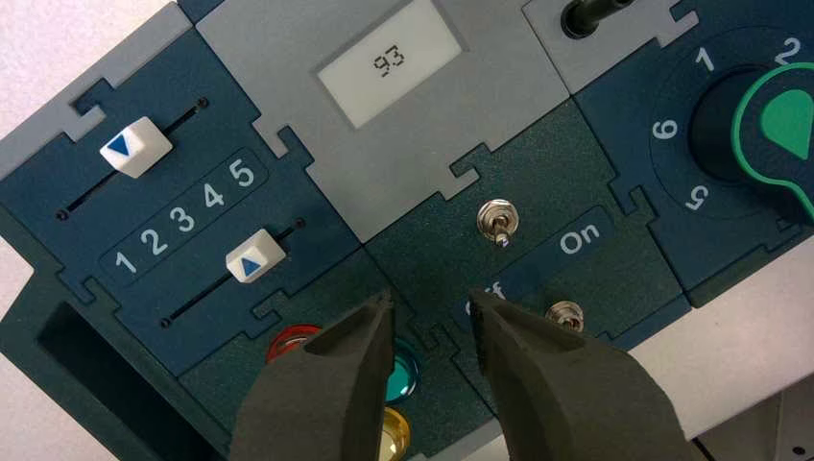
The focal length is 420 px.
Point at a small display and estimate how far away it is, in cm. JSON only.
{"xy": [411, 45], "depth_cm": 14.8}
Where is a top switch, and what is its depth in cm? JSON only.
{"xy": [136, 148], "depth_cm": 13.6}
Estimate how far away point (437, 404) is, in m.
0.182
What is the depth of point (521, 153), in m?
0.159
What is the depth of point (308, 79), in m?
0.149
